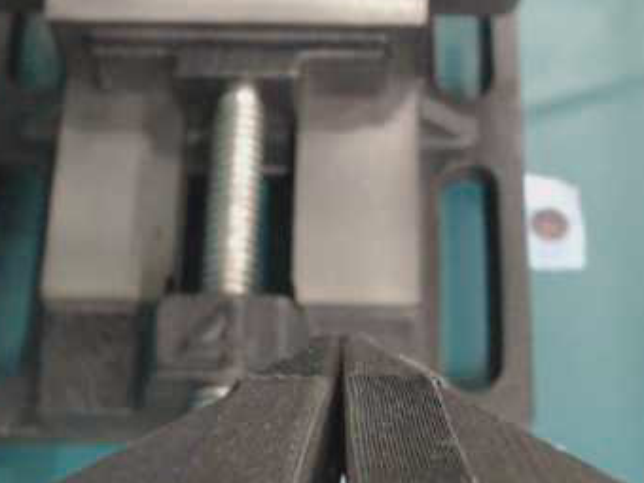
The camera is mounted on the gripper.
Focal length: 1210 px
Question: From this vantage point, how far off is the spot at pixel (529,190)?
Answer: 35.0 centimeters

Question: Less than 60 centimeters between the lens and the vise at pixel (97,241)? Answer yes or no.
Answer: yes

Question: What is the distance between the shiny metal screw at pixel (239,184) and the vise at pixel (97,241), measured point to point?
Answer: 3.9 centimeters

